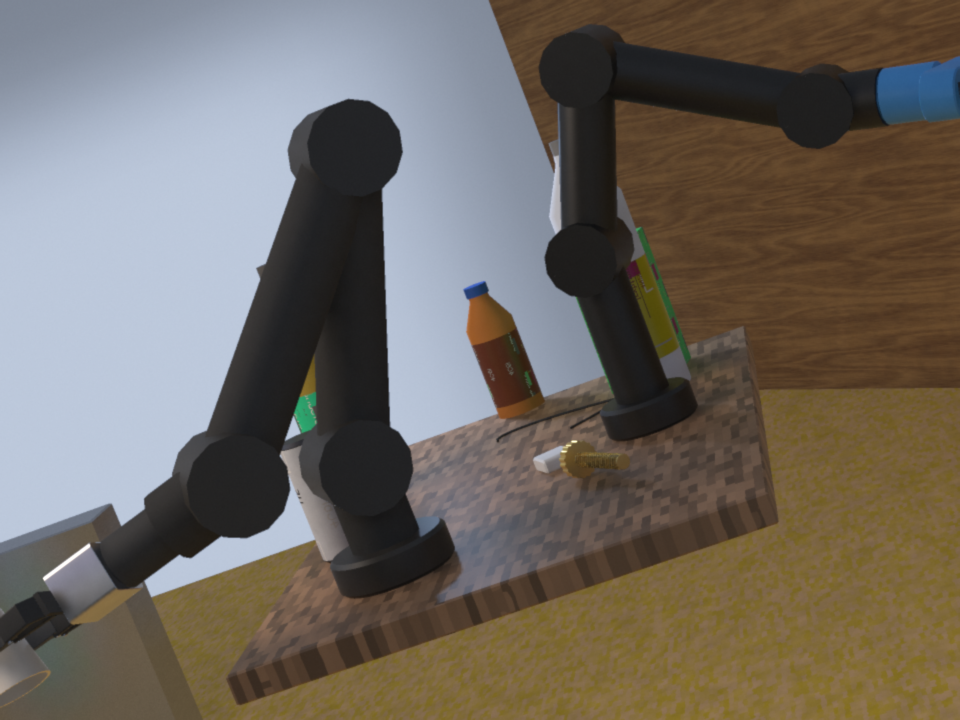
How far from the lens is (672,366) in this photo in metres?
2.278

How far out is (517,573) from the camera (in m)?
1.752

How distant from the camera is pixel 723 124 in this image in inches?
246.81

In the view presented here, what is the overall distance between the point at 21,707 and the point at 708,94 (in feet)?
10.681

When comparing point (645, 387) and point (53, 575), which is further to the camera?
point (645, 387)

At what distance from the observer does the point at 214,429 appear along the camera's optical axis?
1760 mm

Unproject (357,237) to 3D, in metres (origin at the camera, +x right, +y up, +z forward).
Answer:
(-0.114, 0.114, 1.859)

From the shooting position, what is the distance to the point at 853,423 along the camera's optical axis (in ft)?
19.037

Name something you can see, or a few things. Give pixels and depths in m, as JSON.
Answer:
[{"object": "bottle", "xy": [501, 354], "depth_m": 2.482}]

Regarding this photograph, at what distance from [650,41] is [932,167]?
4.310 feet

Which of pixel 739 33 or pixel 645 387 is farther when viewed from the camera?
pixel 739 33

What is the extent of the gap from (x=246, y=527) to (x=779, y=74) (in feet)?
2.431

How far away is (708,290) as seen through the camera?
6.759 meters

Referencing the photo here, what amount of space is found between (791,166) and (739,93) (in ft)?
13.350

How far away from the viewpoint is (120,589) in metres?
1.766

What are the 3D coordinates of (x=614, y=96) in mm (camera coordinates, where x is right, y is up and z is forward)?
(138, 271, 2053)

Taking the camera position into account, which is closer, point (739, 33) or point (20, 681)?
point (20, 681)

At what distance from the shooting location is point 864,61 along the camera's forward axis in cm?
552.1
